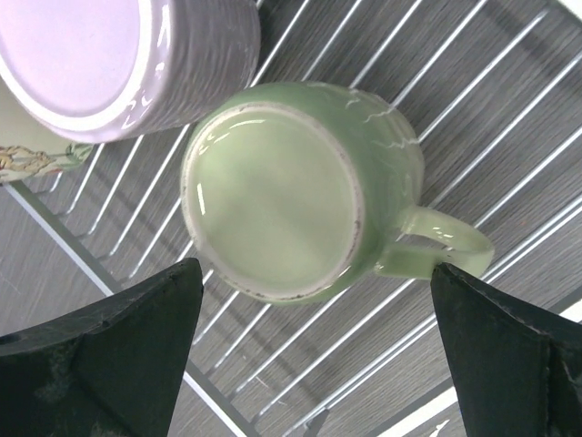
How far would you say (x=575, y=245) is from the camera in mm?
211

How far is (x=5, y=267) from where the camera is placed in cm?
45.6

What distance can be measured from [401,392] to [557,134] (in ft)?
0.668

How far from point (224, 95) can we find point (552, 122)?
0.176m

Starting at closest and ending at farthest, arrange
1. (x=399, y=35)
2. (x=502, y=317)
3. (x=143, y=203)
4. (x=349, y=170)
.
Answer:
1. (x=502, y=317)
2. (x=349, y=170)
3. (x=399, y=35)
4. (x=143, y=203)

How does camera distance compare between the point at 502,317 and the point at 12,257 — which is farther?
the point at 12,257

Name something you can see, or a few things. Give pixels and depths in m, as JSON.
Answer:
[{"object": "mauve-pink cup", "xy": [115, 64], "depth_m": 0.157}, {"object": "pale green cup", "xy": [297, 200], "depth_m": 0.133}]

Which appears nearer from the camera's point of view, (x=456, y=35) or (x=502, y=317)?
(x=502, y=317)

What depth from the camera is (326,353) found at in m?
0.302

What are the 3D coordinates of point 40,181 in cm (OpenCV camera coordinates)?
(-23.8, -3.5, 39.4)

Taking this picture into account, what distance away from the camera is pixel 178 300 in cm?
12.8

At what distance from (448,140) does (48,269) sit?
0.408 meters

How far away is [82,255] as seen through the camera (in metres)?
0.295

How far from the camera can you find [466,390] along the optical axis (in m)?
0.111

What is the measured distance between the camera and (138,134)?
0.586ft

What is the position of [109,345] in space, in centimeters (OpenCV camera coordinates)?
(-3.9, 2.8, 8.8)

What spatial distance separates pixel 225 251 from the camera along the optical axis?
5.95 inches

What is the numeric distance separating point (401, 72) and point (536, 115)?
7.9 centimetres
